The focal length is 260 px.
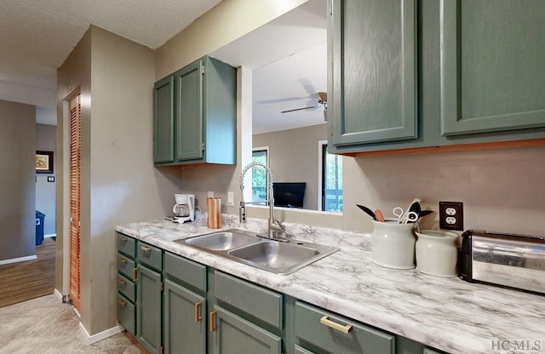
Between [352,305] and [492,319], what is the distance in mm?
354

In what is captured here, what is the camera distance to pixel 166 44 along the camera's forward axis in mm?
2256

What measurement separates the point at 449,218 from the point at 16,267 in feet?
16.9

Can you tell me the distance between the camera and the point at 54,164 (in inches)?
221

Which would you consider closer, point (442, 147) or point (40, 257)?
point (442, 147)

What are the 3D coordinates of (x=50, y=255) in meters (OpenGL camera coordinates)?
(-3.63, -1.29, -4.23)

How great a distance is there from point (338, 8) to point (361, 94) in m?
0.42

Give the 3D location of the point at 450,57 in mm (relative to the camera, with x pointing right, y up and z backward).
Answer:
(599, 402, -868)

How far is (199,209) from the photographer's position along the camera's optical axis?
2.31 metres

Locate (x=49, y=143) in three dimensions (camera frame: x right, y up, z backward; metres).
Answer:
(-4.70, 0.71, -5.45)

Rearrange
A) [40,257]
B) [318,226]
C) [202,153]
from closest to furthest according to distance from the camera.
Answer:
[318,226] < [202,153] < [40,257]

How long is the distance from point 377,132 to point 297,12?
0.83 metres

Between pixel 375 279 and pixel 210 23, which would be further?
pixel 210 23

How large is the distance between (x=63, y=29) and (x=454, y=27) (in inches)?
105

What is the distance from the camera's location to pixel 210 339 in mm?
1261

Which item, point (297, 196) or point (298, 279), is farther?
point (297, 196)

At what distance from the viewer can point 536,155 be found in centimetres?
92

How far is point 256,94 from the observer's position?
364 cm

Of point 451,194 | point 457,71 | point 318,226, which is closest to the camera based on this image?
point 457,71

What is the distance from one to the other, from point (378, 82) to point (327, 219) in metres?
0.78

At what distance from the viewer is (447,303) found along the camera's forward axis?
77cm

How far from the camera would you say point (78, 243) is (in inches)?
95.0

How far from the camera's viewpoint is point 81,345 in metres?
1.94
